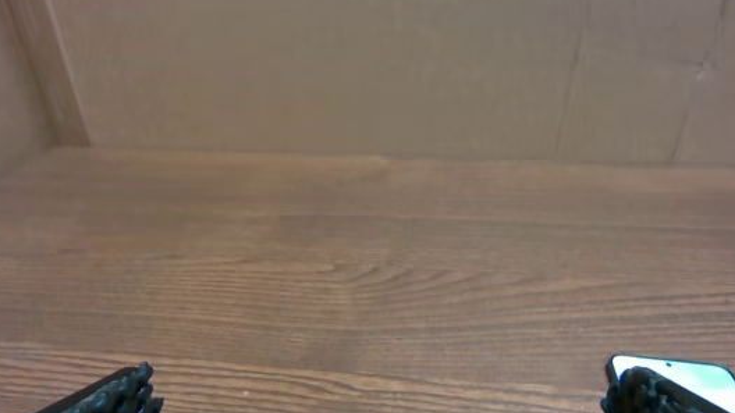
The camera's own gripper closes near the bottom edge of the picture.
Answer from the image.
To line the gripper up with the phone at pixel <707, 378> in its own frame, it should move 216 millimetres right and 137 millimetres down.
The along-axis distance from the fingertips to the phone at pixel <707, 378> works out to 146 millimetres.
